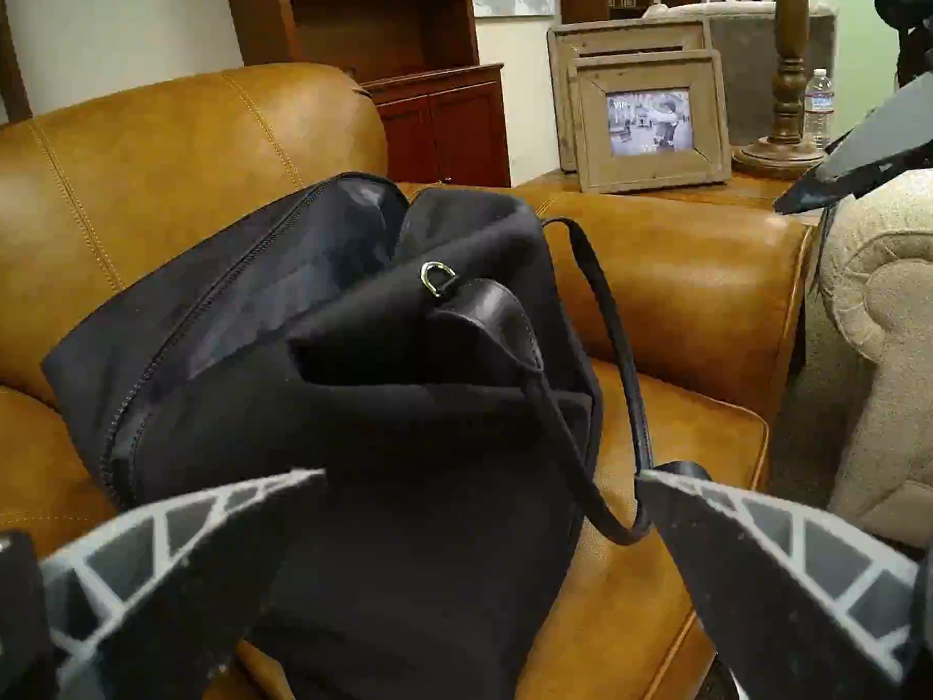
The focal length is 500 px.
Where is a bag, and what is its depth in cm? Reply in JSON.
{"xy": [366, 336], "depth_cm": 24.1}
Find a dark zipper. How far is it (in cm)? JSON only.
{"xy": [210, 297], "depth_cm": 29.1}
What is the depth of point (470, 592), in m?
0.295
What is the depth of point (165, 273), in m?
0.301
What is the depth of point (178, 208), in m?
0.608
